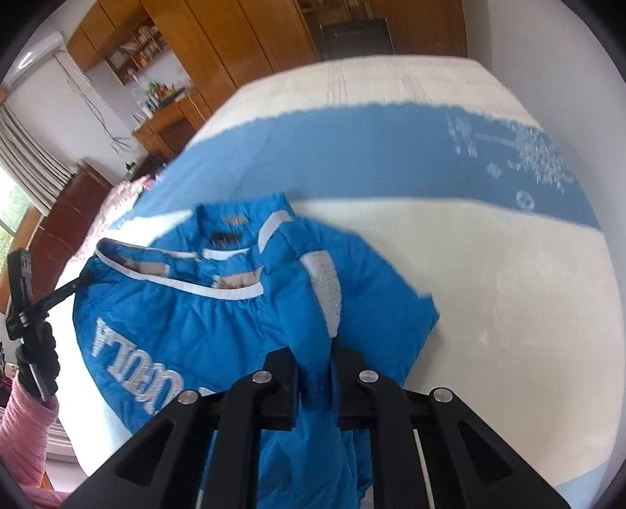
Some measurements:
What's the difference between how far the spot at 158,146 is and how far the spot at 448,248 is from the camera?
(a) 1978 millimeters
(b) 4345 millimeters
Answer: (a)
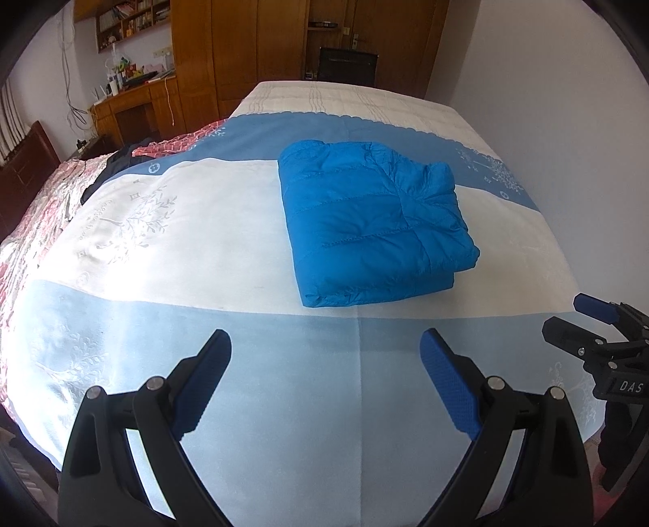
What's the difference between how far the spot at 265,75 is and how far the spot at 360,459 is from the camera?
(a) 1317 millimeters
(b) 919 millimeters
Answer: (a)
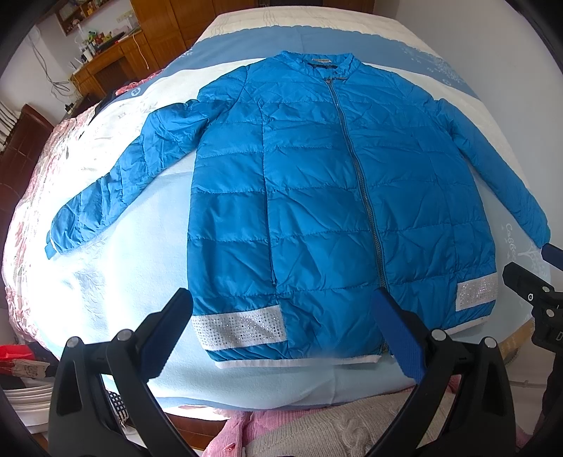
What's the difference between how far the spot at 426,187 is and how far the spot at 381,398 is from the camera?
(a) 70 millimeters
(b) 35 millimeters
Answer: (a)
